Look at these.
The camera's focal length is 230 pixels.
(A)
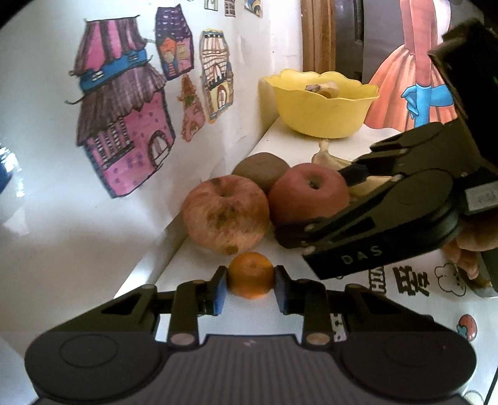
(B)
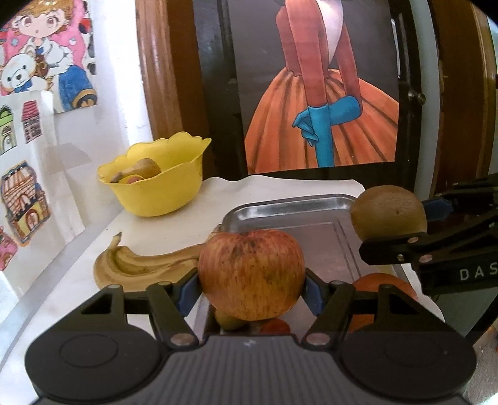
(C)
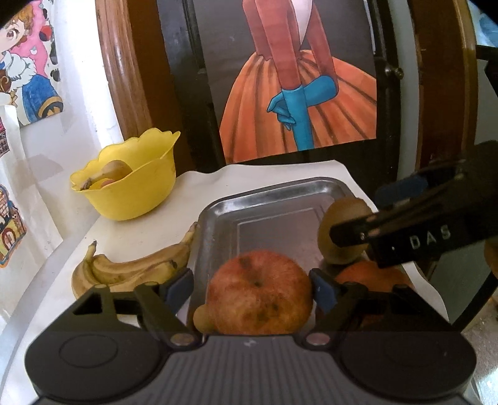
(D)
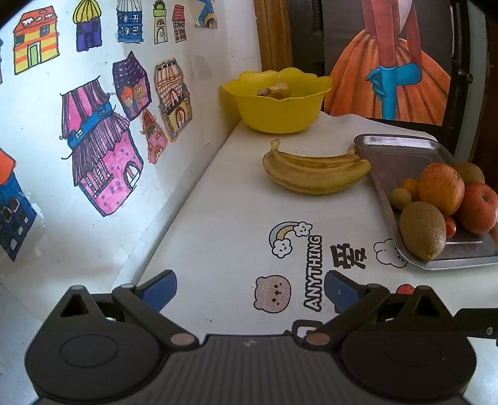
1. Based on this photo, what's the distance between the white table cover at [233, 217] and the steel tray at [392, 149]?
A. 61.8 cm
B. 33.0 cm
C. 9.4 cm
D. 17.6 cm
B
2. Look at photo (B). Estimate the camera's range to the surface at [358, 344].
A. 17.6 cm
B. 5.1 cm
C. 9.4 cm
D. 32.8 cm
B
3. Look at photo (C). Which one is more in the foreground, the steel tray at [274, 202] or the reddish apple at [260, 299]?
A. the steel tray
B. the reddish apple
B
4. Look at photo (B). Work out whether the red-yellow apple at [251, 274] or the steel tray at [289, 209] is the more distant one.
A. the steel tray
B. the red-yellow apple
A
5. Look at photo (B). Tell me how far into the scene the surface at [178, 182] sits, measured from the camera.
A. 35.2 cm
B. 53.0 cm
A
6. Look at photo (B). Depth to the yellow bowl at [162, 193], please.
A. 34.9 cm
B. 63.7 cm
A
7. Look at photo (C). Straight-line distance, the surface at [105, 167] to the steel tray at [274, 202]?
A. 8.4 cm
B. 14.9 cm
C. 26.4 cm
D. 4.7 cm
C
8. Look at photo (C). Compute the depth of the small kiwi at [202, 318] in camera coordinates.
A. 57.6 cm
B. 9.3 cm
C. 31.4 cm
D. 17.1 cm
D
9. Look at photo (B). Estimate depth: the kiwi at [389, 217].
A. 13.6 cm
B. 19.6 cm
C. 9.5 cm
A
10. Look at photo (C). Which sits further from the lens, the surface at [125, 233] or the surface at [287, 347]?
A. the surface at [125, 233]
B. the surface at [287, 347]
A
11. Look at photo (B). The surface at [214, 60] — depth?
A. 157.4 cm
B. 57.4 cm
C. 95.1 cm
B
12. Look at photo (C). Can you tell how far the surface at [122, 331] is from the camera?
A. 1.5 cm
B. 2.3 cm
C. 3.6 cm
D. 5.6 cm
D
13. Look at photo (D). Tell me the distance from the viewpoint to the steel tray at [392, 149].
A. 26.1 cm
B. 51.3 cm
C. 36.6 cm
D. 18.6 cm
C
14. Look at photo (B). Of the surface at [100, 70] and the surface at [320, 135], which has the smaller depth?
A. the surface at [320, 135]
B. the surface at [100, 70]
B
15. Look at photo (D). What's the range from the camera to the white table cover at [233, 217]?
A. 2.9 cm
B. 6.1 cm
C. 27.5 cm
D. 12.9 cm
C
